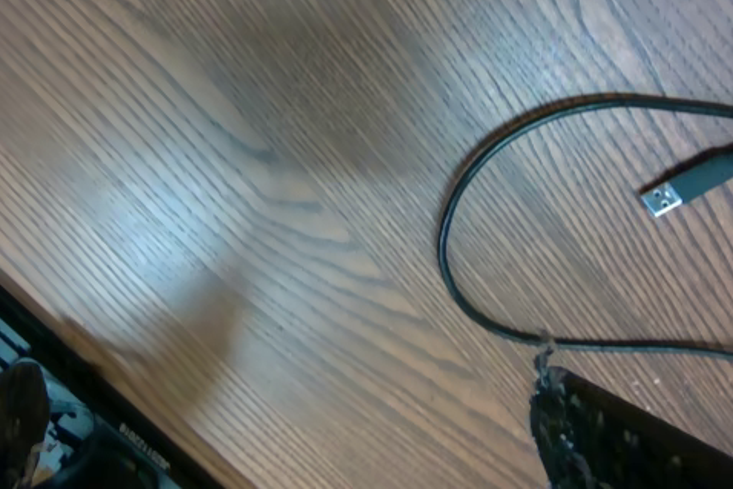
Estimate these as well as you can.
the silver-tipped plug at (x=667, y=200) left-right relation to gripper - right
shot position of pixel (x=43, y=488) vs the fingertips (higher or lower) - lower
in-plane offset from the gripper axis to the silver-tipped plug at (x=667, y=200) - right: 7 inches / down: 1 inch
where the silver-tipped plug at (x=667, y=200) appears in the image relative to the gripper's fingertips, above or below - above
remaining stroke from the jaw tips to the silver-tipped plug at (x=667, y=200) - 6 inches
